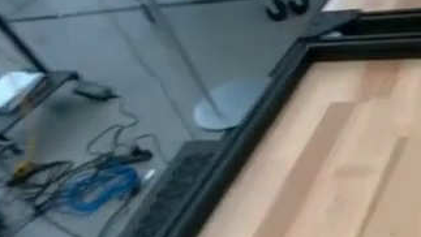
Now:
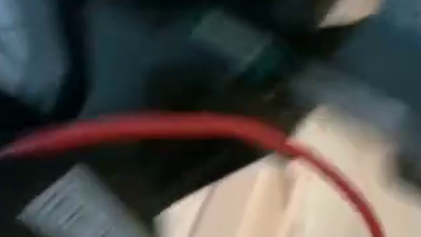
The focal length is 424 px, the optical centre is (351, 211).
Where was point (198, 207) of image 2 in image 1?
[377, 183]
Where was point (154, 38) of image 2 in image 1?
moved
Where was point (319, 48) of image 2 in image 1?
moved
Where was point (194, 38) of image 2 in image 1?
out of view
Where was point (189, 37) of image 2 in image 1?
out of view
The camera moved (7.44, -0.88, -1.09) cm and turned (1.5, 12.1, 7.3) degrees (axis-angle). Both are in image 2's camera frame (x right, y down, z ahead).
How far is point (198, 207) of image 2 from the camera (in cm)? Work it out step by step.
In image 1: (377, 183)
Lens distortion: small
Without the rotation = (377, 183) rotated by (-1.5, -12.1, -7.3) degrees = (284, 197)
Disparity in x = 284 − 198 = 86 px
Pixels from centre = 284 − 351 = -67 px
Depth = (focal length × move right − pixels from centre × move ahead) ÷ disparity = (424 × 7.44 − (-67) × (-1.09)) ÷ 86 = (3154.56 − 73.03) ÷ 86 = 3081.53 ÷ 86 = 35.8 cm
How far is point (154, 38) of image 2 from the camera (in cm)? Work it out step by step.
In image 1: it moved, so can't triangulate
Depth by eye ≈ 8.6 cm
